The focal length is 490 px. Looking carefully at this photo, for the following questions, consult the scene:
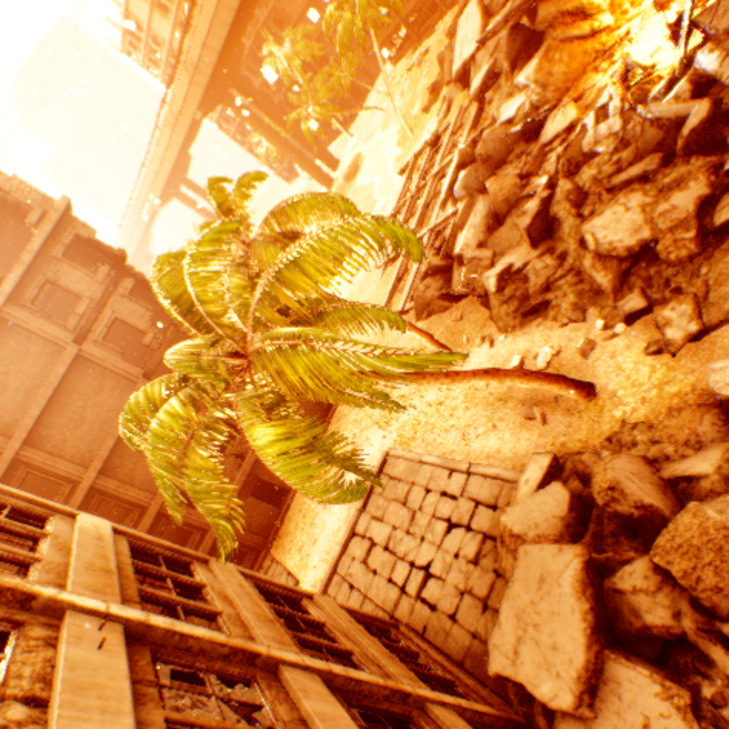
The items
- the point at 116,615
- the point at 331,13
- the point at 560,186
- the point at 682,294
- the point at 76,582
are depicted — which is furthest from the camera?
the point at 331,13

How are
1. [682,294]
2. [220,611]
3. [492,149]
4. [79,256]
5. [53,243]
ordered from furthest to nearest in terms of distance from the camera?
[79,256], [492,149], [53,243], [682,294], [220,611]

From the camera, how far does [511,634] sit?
918cm

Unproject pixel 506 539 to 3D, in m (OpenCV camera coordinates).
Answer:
(3.53, 4.36, 11.73)

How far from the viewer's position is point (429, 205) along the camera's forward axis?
1218 inches

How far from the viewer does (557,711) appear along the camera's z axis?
8.02 meters

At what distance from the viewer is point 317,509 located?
2342 centimetres

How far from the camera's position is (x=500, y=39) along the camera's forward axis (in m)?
28.4

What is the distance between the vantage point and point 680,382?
1140 centimetres

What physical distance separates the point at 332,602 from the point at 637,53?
20649 mm

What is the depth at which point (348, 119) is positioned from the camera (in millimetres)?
72138

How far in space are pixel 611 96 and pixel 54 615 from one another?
2117cm

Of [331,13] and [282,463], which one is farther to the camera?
[331,13]

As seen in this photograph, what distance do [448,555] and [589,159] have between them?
13476 millimetres

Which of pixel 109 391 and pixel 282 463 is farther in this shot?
pixel 109 391

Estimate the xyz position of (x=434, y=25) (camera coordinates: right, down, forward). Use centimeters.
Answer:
(739, -3495, 5510)

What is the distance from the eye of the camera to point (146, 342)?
23.3 m

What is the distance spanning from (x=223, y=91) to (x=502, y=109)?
47.8 meters

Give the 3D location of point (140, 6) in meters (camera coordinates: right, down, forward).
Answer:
(-29.78, -47.15, 71.42)

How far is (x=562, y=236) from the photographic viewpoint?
16.4 meters

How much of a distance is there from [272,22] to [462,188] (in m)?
59.0

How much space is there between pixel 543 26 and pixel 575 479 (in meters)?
20.6

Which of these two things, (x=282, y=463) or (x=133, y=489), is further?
(x=133, y=489)
